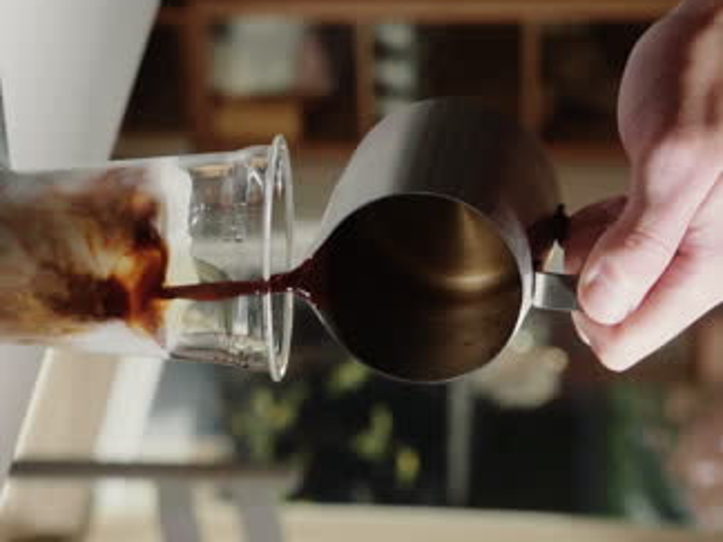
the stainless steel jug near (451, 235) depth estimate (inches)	31.4
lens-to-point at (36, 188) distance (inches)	31.6
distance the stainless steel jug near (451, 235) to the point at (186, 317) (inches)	3.8
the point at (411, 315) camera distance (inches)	31.4
